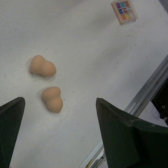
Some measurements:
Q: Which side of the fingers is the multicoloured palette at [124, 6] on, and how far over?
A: Right 7.6 inches.
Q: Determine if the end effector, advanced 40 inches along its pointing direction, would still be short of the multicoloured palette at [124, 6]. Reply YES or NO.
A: NO.
